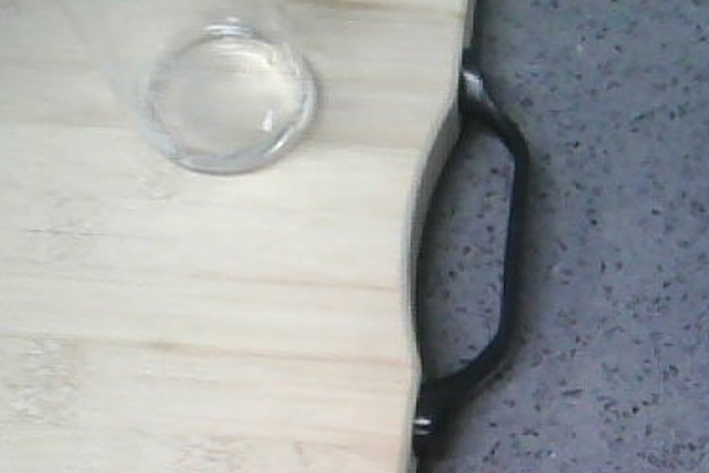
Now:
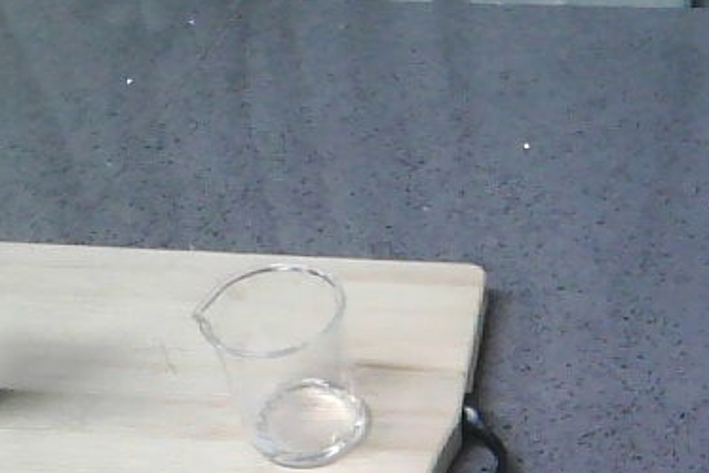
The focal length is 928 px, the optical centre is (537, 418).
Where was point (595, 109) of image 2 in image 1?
out of view
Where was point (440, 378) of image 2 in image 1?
[422, 24]
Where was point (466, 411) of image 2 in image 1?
[466, 78]
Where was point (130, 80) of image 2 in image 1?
out of view
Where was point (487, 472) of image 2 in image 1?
[498, 175]
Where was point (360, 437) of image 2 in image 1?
[307, 125]
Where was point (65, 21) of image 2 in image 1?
out of view
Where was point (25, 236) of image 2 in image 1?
out of view
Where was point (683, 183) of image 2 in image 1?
out of view
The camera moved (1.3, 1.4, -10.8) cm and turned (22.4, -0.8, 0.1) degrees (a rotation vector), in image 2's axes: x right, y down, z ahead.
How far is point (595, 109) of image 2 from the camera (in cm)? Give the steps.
Same point in image 1: out of view, so can't triangulate
Depth ≈ 56.9 cm
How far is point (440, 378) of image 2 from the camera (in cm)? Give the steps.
Same point in image 1: (422, 24)
Lens distortion: small
Corrected for the turn = (422, 24) rotated by (-22.4, 0.8, -0.1) degrees = (444, 409)
Disparity in y = 409 - 378 = 31 px
Pixels from centre = 409 - 418 = -9 px
Depth = (focal length × move down - pixels from centre × move ahead) / disparity = (928 × 1.4 - (-9) × (-10.8)) / 31 = (1299.2 - 97.2) / 31 = 1202 / 31 = 38.8 cm
